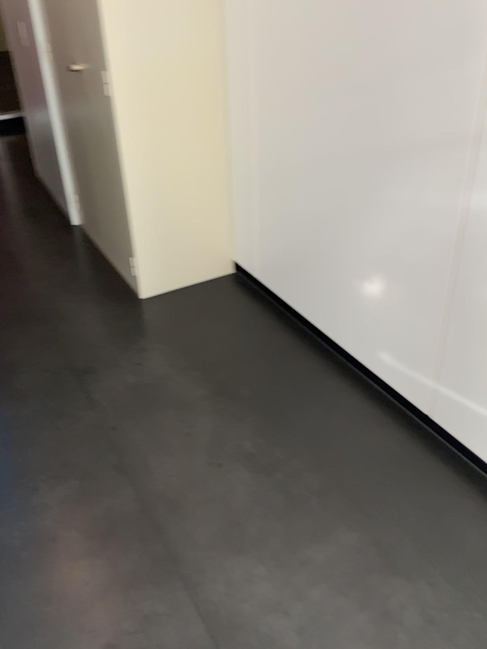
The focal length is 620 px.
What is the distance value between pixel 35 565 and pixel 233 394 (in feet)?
2.90

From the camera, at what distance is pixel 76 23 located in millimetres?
2604

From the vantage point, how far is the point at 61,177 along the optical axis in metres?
3.59

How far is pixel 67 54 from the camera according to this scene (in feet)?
9.31

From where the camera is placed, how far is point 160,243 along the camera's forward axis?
9.21 ft

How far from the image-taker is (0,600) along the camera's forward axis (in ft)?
5.27

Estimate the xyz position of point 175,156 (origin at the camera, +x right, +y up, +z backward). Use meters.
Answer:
(-0.29, 0.72, -2.64)

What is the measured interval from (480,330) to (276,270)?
1.11m

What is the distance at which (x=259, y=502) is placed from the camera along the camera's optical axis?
1.85 metres

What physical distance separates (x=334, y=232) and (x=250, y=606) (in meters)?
1.27

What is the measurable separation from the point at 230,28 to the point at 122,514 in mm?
1850

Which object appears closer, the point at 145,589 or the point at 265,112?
the point at 145,589

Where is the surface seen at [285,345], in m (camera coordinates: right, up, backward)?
(0.17, -0.09, -2.53)

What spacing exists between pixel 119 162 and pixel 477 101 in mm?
1501

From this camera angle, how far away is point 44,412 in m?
2.21

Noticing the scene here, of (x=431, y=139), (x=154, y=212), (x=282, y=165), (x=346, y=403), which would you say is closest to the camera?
(x=431, y=139)

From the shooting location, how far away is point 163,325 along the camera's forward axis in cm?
268

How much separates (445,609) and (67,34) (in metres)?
2.67

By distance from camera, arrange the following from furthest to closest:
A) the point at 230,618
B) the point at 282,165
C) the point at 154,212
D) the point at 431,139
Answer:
the point at 154,212 → the point at 282,165 → the point at 431,139 → the point at 230,618

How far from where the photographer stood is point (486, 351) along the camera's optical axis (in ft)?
5.68

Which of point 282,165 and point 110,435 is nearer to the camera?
point 110,435

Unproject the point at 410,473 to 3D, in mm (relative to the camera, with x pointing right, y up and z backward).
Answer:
(519, -462, -1929)

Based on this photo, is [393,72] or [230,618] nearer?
[230,618]
